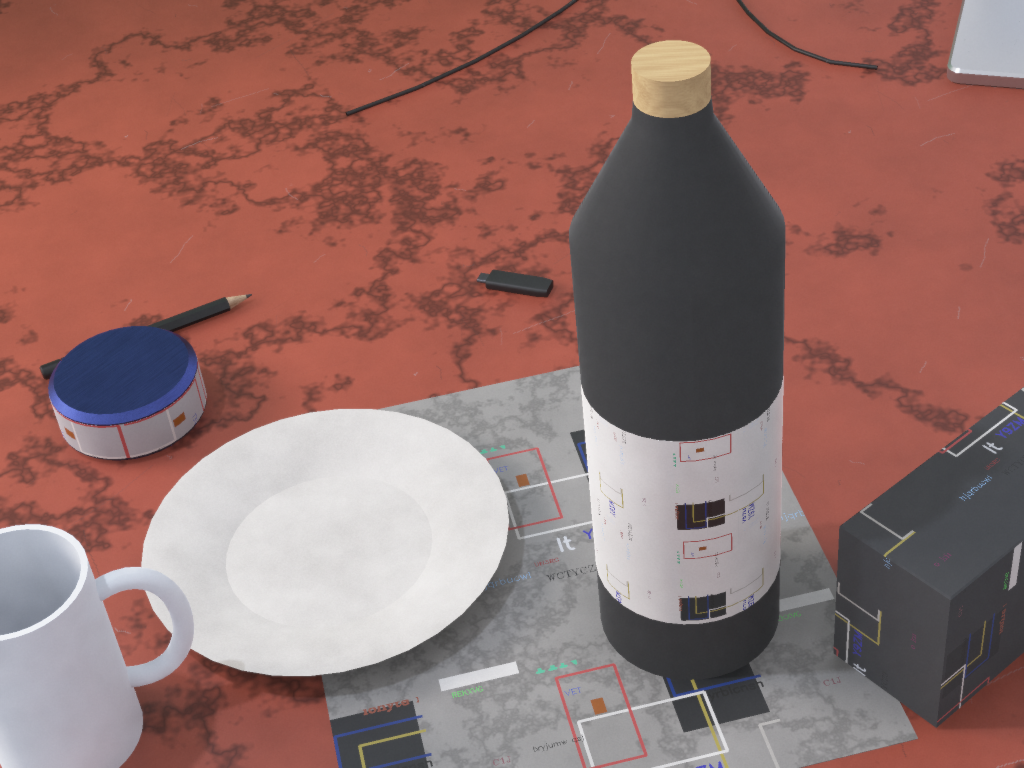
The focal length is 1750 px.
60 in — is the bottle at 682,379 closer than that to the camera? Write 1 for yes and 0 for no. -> 1
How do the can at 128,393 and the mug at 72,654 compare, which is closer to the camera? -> The mug is the nearer one.
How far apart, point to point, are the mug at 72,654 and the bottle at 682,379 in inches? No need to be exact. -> They're about 12 in apart.
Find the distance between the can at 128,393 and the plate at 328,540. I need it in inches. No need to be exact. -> The distance is about 6 in.
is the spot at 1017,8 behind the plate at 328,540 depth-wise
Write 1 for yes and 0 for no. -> 1
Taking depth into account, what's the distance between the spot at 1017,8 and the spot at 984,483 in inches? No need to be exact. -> About 23 in apart.
